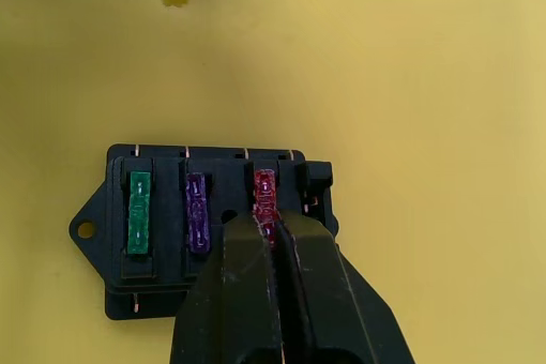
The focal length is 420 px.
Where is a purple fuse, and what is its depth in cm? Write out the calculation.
Pixel: (195, 211)
Opposite edges: (195, 173), (200, 253)
Size in the image = √((200 − 195)² + (253 − 173)²) = 80 px
Real size ≈ 2.1 cm
Distance = focal length × real size ÷ size in the image = 420 × 2.1 ÷ 80 = 11.0 cm
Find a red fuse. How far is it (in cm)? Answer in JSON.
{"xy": [263, 193], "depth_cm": 11.1}
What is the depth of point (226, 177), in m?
0.12
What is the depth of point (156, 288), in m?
0.11
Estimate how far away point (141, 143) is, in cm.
12.9
